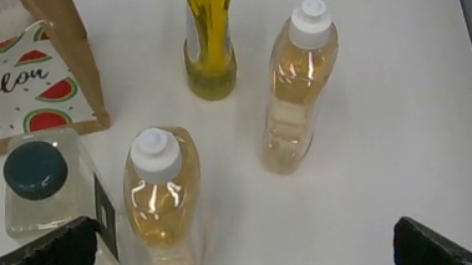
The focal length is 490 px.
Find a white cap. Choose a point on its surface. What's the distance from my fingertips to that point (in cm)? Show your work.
Where the fingertips would meet: at (241, 222), depth ~ 14.9 cm
White cap: at (156, 154), depth ~ 29.4 cm
Forward = object depth - fingertip depth = 29.4 - 14.9 = 14.5 cm
Right of the fingertips ~ -5.5 cm
Down from the fingertips ~ -2.1 cm
Distance = sqrt(forward**2 + right**2 + down**2) = sqrt(14.5**2 + (-5.5)**2 + (-2.1)**2) = 15.6 cm
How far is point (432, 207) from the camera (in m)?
0.489
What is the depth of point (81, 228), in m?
0.135
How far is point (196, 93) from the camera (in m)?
0.539
